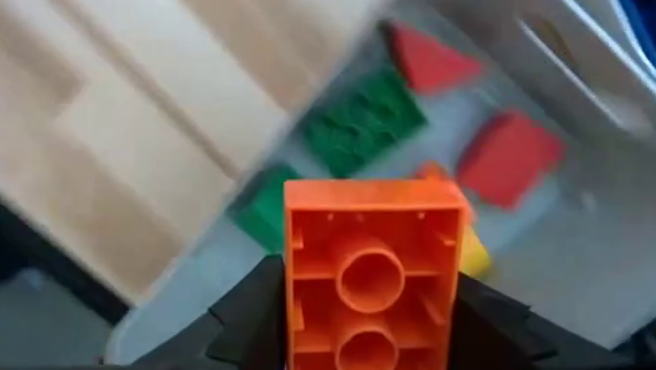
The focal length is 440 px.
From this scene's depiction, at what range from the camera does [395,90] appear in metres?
0.202

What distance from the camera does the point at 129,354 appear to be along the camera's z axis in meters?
0.169

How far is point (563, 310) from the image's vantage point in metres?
0.179

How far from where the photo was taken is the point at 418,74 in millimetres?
195

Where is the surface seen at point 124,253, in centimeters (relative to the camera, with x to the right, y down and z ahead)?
(-11.3, 3.8, 23.8)

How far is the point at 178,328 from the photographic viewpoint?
0.204 m

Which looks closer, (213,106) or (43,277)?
(213,106)

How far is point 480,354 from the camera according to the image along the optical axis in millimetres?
75

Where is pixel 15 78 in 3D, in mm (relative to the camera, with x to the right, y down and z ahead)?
(-151, -51, 208)

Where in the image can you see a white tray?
(631, 244)

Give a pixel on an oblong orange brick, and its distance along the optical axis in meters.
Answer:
(371,298), 0.087 meters

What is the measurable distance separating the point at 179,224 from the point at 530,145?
7.03 inches

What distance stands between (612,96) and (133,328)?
191 millimetres

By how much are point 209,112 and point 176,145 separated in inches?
0.97

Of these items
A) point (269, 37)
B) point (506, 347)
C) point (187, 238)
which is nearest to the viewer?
point (506, 347)

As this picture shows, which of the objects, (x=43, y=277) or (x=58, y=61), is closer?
(x=58, y=61)

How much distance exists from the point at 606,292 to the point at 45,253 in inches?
10.82

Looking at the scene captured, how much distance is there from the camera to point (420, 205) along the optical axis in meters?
0.082

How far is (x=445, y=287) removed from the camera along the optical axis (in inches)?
3.40
